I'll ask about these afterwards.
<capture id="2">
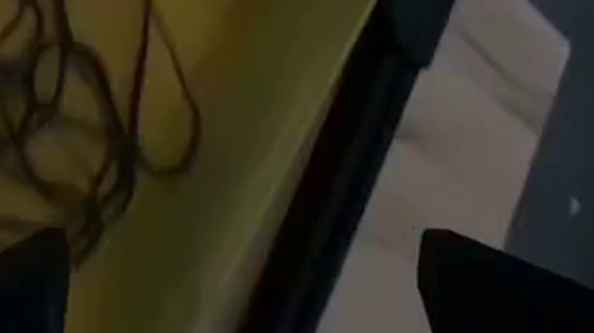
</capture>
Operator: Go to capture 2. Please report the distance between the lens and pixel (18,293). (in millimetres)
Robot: 76 mm
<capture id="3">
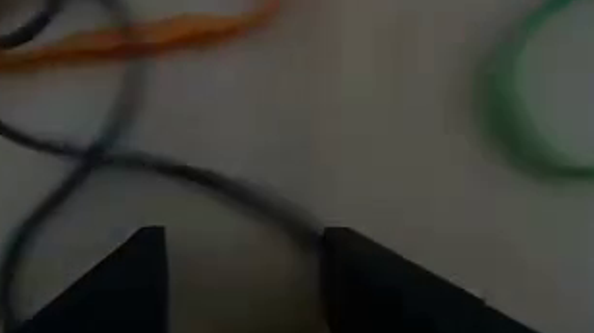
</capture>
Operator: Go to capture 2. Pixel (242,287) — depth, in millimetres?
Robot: 240 mm
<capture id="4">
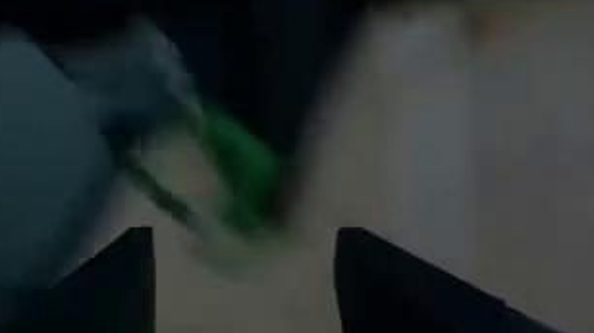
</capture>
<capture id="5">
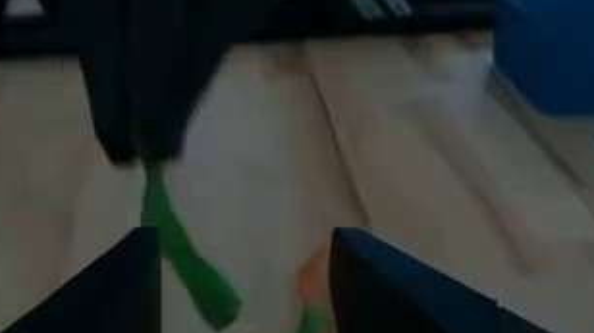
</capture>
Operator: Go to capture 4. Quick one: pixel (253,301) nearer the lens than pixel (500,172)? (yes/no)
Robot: Yes
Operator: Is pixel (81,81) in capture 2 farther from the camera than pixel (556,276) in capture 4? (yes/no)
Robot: No
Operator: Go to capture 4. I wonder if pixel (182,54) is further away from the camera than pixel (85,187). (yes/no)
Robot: No
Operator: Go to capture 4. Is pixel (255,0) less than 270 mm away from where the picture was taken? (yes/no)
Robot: Yes
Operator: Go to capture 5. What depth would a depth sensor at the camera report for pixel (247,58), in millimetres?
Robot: 593 mm
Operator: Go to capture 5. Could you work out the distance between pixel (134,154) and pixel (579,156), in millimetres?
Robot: 424 mm
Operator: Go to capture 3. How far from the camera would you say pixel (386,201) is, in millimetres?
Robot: 122 mm
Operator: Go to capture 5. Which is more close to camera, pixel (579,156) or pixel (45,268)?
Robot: Pixel (45,268)
